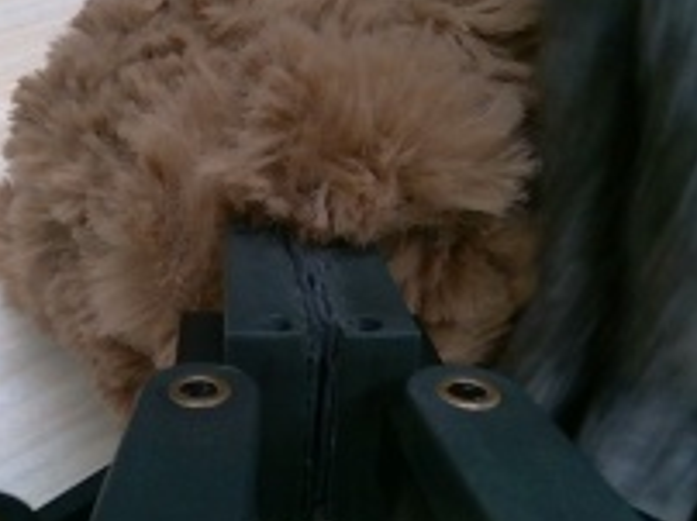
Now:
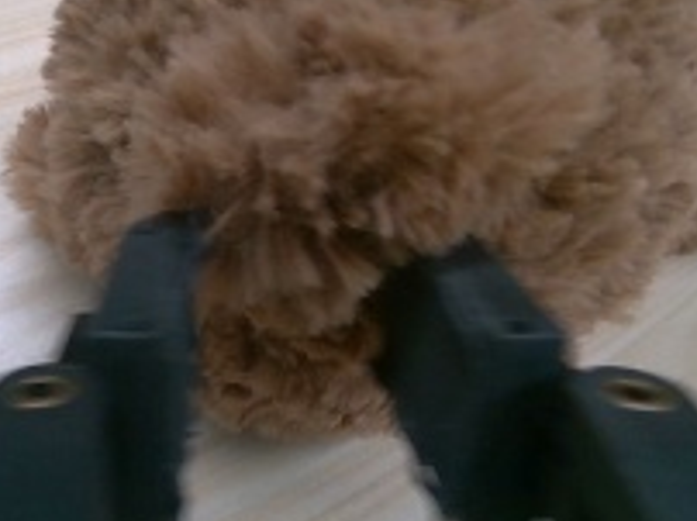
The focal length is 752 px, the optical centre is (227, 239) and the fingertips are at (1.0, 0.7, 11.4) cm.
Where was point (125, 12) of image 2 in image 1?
[77, 97]
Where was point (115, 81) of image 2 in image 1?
[72, 163]
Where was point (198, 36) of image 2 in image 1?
[147, 114]
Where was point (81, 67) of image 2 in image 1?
[38, 150]
